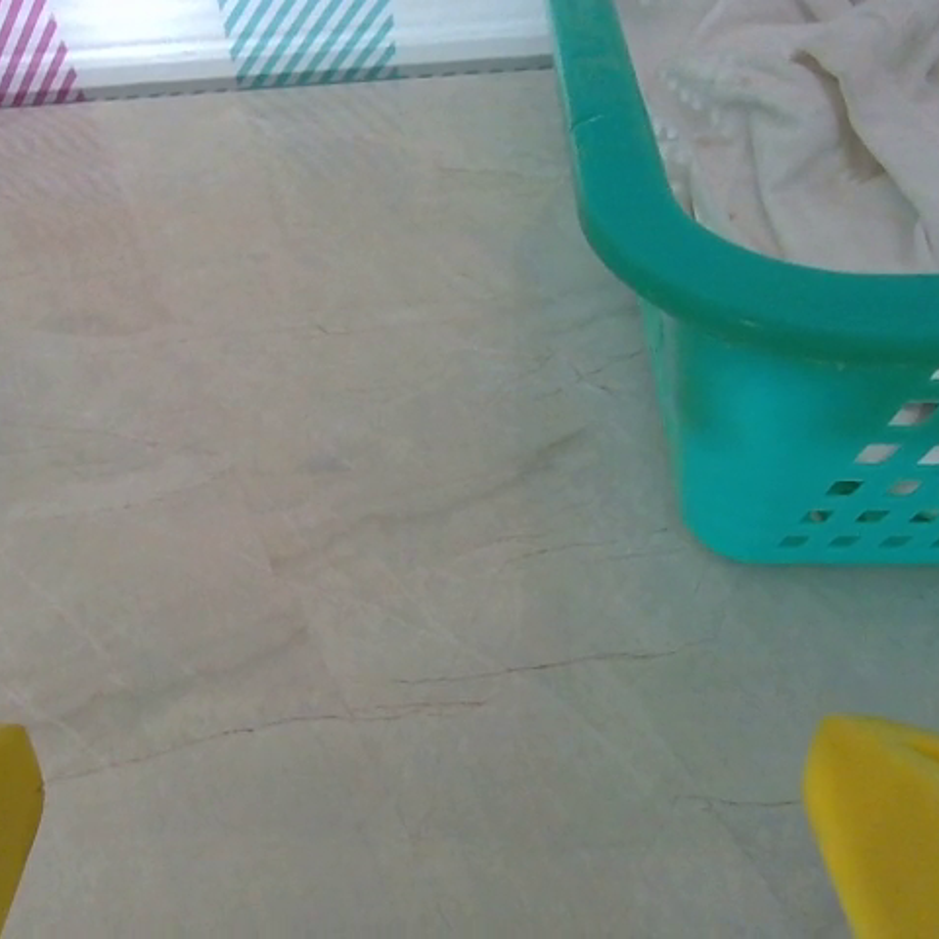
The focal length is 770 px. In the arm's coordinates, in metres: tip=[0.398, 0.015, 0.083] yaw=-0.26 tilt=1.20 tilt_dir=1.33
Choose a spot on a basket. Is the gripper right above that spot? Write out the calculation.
Basket: pixel (808, 392)
Going straight down, the gripper lands at: (444, 906)
Error right in the image ≈ 0.063 m
Error up in the image ≈ 0.055 m
Image right, in the arm's axes = (cos(yaw), sin(yaw)) = (cos(-0.26), sin(-0.26)) = (0.966, -0.257)
Image up, in the arm's axes = (-sin(yaw), cos(yaw)) = (0.257, 0.966)
Move = error right × image right + error up × image up = 0.063 × (0.966, -0.257) + 0.055 × (0.257, 0.966) = (0.075, 0.037) m
Goal = tip + move = (0.398, 0.015) + (0.075, 0.037) = (0.473, 0.052) m
Distance to move = √(0.075² + 0.037²) = 0.084 m
Lined up (within 0.02 m)? 0.084 ≥ 0.02, so no
